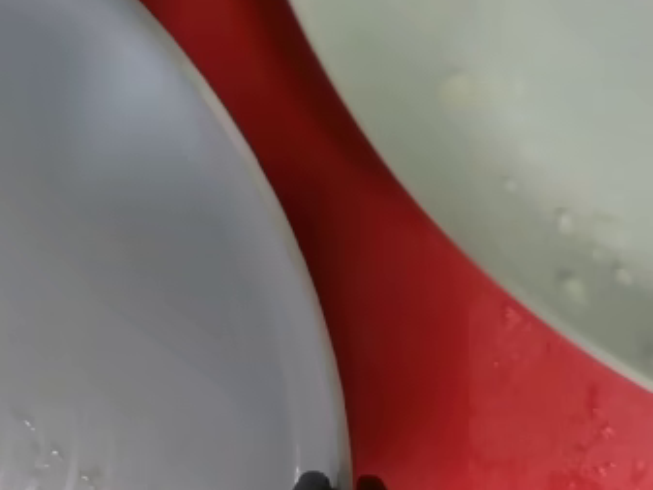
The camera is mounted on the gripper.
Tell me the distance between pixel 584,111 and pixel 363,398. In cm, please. I'd say 5.5 cm.
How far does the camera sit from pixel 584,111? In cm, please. Pixel 584,111 sits about 8.5 cm away.
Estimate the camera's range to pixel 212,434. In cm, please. It's about 10.7 cm away.
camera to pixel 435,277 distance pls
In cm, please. 9.8 cm or so.
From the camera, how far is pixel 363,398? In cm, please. It's roughly 10.4 cm from the lens.
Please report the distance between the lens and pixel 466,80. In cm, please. It's roughly 8.7 cm from the lens.
